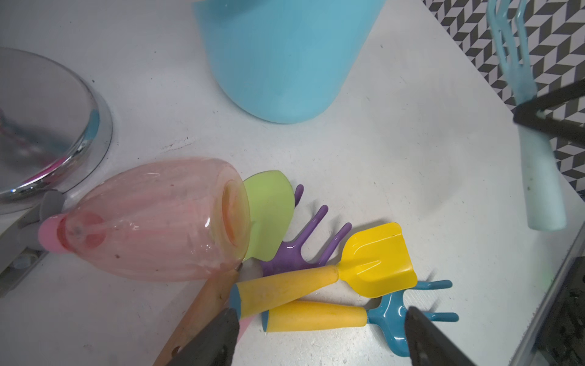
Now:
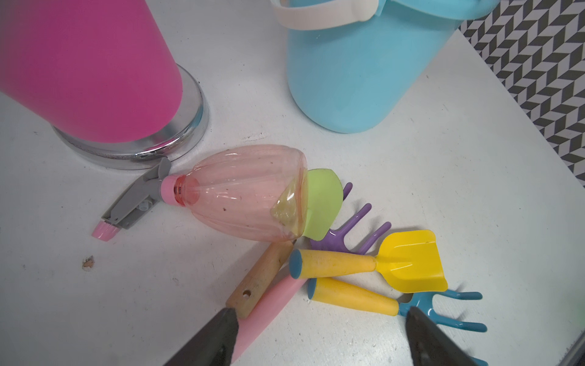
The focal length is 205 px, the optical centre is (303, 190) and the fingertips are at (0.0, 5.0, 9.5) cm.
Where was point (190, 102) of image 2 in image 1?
[79, 109]
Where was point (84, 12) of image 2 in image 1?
out of view
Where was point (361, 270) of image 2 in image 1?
[320, 286]
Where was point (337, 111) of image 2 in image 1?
[276, 99]
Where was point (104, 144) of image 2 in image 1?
out of view
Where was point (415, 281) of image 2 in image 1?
[384, 281]
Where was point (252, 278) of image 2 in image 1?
[184, 329]
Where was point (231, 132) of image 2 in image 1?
[146, 142]
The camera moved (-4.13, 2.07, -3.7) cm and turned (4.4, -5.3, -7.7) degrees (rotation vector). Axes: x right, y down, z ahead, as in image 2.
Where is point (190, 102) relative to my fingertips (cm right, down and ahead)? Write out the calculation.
In image 1: (79, 109)
Lens distortion: small
Without the rotation = (79, 109) rotated by (-4.4, 5.3, 7.7) degrees = (132, 108)
Shift in x = 132 − 190 = -58 px
Pixels from centre = 132 − 303 = -171 px
Depth = (focal length × move right − pixels from centre × move ahead) / shift = (205 × (-4.13) − (-171) × (-3.7)) / (-58) = (-846.65 − 632.7) / (-58) = -1479.35 / (-58) = 25.5 cm
Right of the camera ≈ -14.2 cm
Down from the camera ≈ -10.3 cm
From the fingertips = (right, down, depth) − fingertips = (-14.2, -10.3, 25.5) − (0.0, 5.0, 9.5) = (-14.2, -15.3, 16.0) cm
Is that point where the fingertips would close? no
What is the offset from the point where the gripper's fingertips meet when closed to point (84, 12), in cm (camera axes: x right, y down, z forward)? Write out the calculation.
In image 1: out of view, so can't triangulate
Depth ≈ 11.6 cm
Right of the camera ≈ -12.4 cm
Down from the camera ≈ -9.4 cm
From the fingertips = (right, down, depth) − fingertips = (-12.4, -9.4, 11.6) − (0.0, 5.0, 9.5) = (-12.4, -14.4, 2.1) cm
Is that point where the fingertips would close? no
